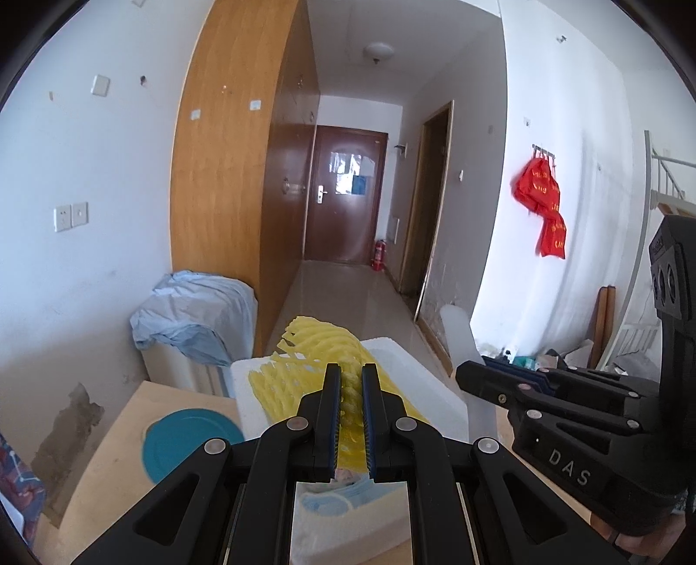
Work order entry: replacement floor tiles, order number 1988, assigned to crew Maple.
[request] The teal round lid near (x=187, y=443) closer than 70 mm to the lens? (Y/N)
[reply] N
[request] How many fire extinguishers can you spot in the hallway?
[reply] Just one
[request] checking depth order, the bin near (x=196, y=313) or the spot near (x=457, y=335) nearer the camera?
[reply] The spot near (x=457, y=335)
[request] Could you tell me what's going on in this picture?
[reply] A black gripper holds something yellow and mesh-like over an open white foam box in a room with a hallway leading to a brown door.
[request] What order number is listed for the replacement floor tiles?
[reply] The order number is 1988.
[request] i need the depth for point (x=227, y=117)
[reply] 1050 mm
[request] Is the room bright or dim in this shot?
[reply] Fairly bright
